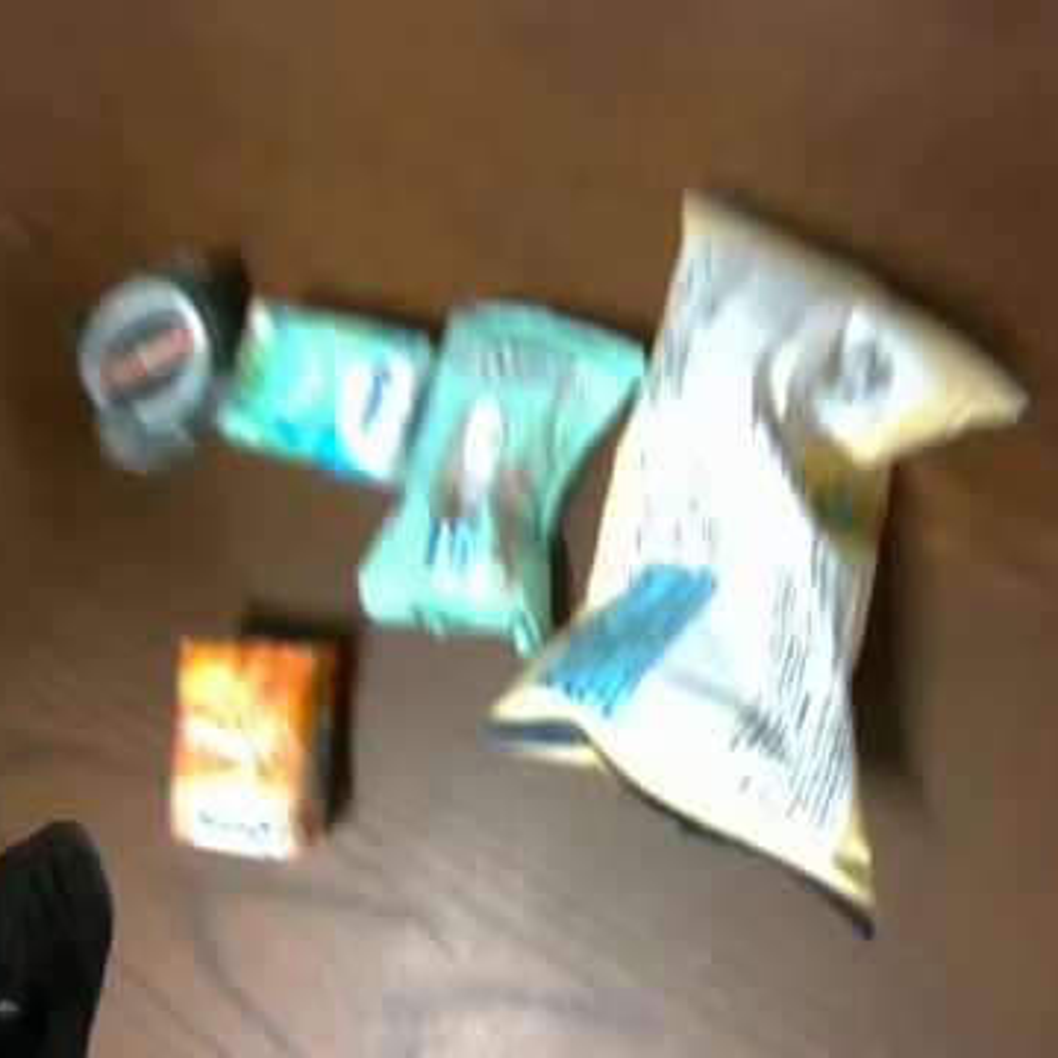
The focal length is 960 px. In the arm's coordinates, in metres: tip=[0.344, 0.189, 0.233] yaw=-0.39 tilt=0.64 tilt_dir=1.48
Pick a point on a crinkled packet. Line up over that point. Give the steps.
Crinkled packet: pixel (683, 692)
Going straight down, the gripper lands at: (700, 761)
Error right in the picture ~ -0.004 m
Error up in the picture ~ 0.019 m
Picture right, in the arm's axes = (cos(yaw), sin(yaw)) = (cos(-0.39), sin(-0.39)) = (0.925, -0.380)
Picture up, in the arm's axes = (-sin(yaw), cos(yaw)) = (0.380, 0.925)
Move = error right * picture right + error up * picture up = -0.004 * (0.925, -0.380) + 0.019 * (0.380, 0.925) = (0.004, 0.019) m
New position = tip + move = (0.344, 0.189) + (0.004, 0.019) = (0.348, 0.208) m
Distance to move = sqrt(0.004**2 + 0.019**2) = 0.019 m
Lined up before the move (within 0.02 m)? 0.019 < 0.02, so yes
